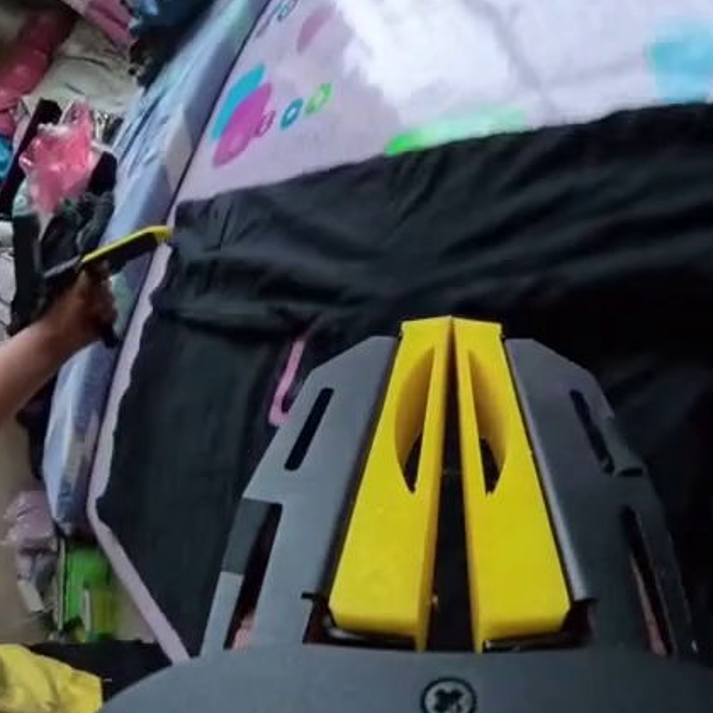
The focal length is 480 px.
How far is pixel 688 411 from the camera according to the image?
0.150m

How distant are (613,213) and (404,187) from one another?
155 millimetres

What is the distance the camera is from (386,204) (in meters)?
0.322

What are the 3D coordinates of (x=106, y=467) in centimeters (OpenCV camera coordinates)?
(-38.3, 16.7, 67.6)

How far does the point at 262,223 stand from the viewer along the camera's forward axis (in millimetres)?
456

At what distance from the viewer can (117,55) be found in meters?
1.889

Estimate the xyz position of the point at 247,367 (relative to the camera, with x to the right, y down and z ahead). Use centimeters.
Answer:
(-9.5, 1.0, 41.1)

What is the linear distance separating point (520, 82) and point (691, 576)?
0.989 ft

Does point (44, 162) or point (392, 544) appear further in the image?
point (44, 162)

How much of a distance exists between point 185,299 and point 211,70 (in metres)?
0.483

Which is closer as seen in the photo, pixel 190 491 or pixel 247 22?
pixel 190 491

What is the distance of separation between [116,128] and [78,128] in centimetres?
24.4

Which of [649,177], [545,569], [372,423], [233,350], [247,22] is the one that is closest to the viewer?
[545,569]

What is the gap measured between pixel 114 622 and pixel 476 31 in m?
3.106

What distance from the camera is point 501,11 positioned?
304mm

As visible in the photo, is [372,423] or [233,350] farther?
[233,350]

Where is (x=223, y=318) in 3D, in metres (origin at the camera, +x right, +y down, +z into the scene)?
(-0.131, -0.036, 0.462)

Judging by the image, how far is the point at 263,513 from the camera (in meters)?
0.076

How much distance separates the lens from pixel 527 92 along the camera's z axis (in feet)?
0.872

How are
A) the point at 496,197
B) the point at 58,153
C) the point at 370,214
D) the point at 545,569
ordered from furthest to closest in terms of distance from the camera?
the point at 58,153
the point at 370,214
the point at 496,197
the point at 545,569

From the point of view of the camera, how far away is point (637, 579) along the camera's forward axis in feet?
0.187

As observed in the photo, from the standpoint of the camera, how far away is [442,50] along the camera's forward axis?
0.343 m

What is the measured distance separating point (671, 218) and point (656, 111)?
0.073 m
